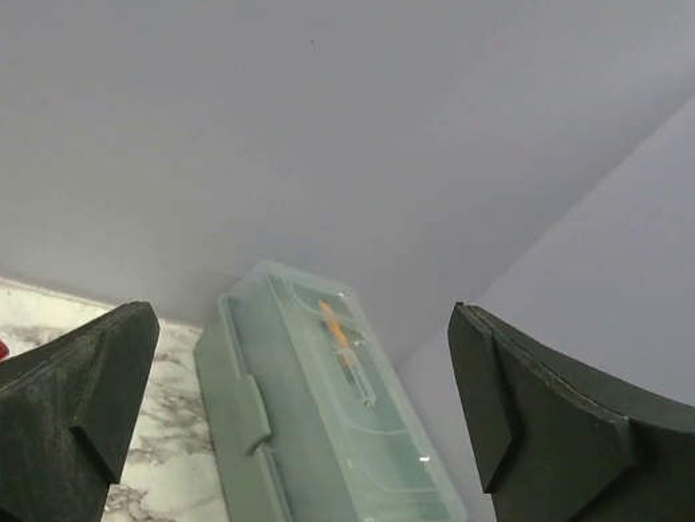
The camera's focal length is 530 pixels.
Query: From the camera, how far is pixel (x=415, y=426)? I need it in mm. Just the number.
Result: 717
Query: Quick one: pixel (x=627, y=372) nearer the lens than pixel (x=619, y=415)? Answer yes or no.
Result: no
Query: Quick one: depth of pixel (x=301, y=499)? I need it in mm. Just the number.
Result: 582
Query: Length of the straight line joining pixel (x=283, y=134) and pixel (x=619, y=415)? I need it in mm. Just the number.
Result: 660
